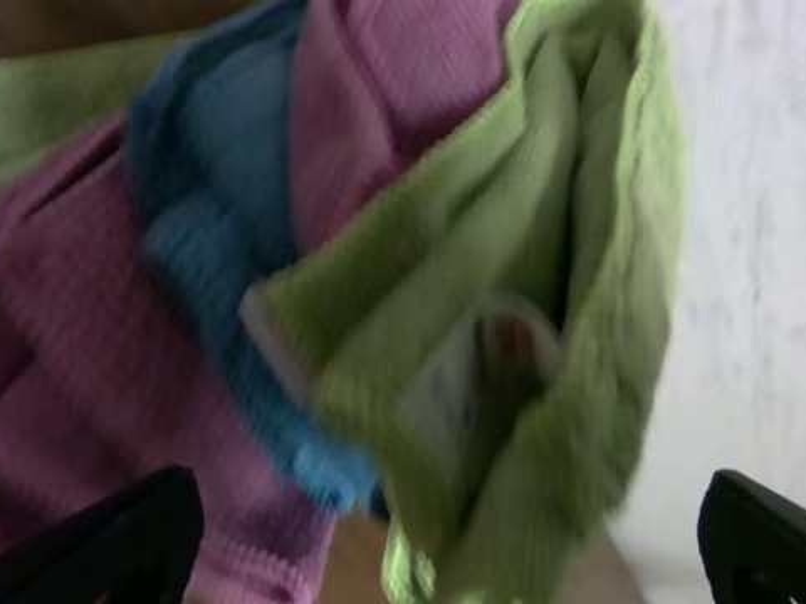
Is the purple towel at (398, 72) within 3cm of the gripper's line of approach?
No

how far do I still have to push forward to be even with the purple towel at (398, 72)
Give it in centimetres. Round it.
4cm

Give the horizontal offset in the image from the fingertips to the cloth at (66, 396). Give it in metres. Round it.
0.07m left

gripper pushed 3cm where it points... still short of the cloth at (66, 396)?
No

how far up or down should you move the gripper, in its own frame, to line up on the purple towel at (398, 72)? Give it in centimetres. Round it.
7cm up

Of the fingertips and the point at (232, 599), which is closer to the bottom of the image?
The point at (232, 599)

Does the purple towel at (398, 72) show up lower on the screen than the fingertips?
No

